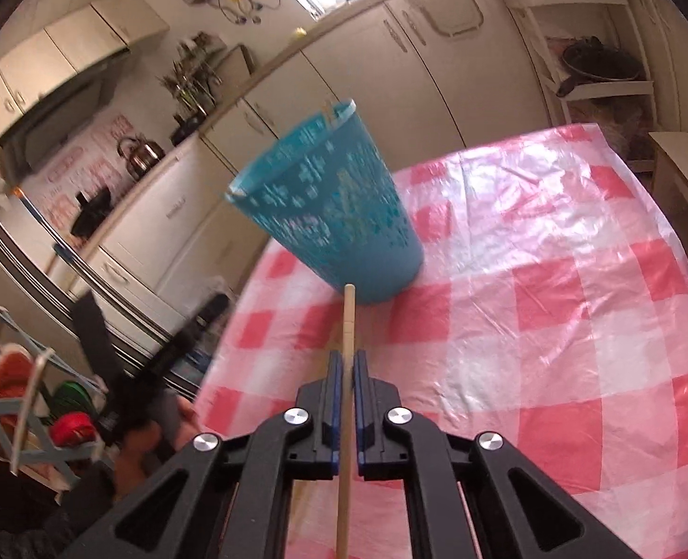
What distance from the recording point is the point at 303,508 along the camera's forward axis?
16.6 centimetres

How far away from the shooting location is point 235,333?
1.243ft

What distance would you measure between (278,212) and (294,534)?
241 mm

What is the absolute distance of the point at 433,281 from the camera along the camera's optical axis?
249mm

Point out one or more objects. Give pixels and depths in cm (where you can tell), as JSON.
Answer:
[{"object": "single chopstick", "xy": [347, 346]}, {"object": "counter", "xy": [281, 66], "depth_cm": 90.0}, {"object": "blue basket", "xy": [334, 209], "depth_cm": 19.6}]

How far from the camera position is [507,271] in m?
0.207

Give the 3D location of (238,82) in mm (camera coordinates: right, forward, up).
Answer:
(-628, 1354, 1183)

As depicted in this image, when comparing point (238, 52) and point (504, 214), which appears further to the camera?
point (238, 52)

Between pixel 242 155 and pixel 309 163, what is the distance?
1385mm

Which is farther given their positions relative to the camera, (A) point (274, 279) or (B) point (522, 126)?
(B) point (522, 126)

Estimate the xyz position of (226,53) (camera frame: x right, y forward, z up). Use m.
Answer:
(-0.719, 1.264, 1.389)

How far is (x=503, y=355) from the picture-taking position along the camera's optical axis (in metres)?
0.169

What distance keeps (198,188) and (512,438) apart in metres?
1.505

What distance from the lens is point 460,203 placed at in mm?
292

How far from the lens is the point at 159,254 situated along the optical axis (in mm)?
1077

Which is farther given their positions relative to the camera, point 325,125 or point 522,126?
point 522,126

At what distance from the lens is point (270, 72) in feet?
3.050

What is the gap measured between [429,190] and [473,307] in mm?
183
